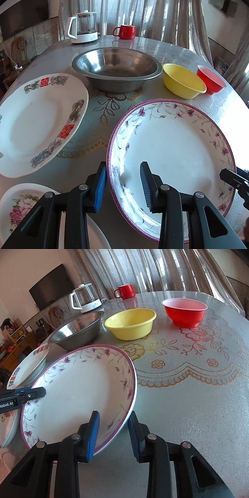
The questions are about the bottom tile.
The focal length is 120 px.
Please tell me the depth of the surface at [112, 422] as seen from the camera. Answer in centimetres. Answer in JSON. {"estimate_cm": 12.1}
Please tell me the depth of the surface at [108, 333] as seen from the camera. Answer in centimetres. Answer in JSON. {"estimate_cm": 30.3}
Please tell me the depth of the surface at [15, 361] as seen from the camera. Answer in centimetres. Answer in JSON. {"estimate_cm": 173.7}
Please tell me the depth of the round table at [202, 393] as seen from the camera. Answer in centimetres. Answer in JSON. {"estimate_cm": 12.5}
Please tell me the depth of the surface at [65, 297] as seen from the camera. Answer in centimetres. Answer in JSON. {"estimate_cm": 162.0}
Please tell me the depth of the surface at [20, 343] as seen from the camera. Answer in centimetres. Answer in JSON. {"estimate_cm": 185.5}
